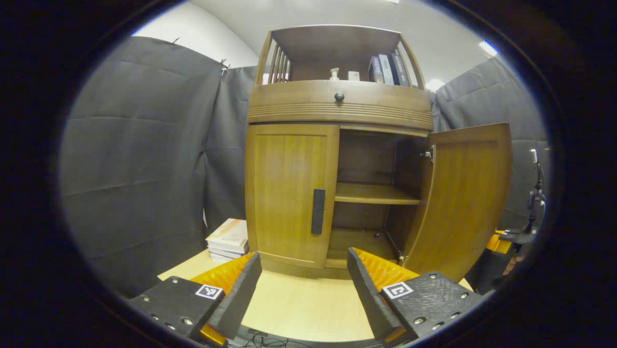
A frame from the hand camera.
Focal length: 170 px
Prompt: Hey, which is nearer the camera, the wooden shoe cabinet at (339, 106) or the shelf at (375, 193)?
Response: The closer one is the wooden shoe cabinet.

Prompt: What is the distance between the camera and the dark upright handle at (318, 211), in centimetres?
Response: Estimated at 45.8 cm.

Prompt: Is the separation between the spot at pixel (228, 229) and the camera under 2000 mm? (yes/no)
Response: Yes

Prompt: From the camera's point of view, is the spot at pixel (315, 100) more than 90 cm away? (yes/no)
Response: No

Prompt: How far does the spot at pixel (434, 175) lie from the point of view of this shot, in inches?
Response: The depth is 14.3 in.

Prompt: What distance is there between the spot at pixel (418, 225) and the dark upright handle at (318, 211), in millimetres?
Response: 329 mm

